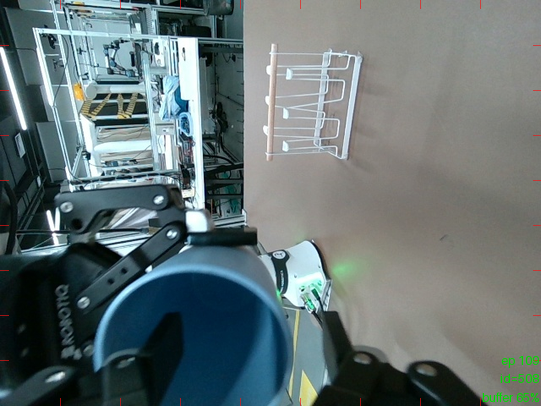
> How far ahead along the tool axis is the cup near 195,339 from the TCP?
The cup near 195,339: 0.5 inches.
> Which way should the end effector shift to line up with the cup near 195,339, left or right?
I'd say left.
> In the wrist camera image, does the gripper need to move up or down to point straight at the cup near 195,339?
Down, as the camera sees it.
